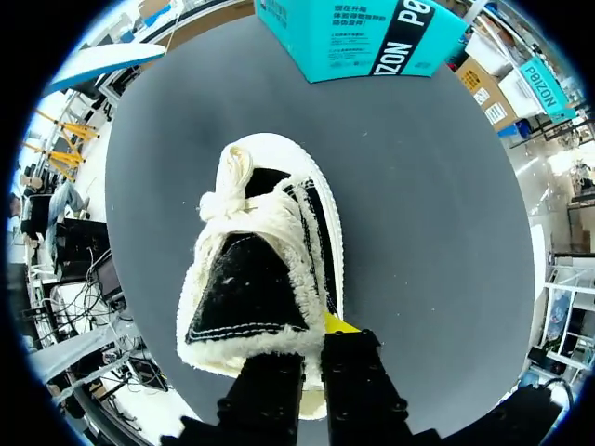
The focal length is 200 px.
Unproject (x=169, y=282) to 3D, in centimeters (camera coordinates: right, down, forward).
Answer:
(-16.6, 5.4, 18.3)

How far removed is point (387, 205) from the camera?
19.2 cm

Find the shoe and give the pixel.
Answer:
(271,242)

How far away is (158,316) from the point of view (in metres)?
0.181

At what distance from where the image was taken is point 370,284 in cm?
18.9

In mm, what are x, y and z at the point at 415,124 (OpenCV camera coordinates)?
(137, -146, 198)

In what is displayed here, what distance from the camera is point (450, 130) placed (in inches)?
7.88

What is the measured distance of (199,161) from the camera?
189 mm

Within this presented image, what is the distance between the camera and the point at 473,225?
19.5 centimetres

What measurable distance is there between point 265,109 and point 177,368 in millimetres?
361

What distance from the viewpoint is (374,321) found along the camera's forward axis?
0.614 ft

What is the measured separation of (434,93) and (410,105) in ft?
0.264

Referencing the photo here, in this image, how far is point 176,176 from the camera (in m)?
0.188

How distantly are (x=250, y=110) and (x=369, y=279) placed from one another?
0.237 metres

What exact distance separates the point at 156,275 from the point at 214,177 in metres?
0.140
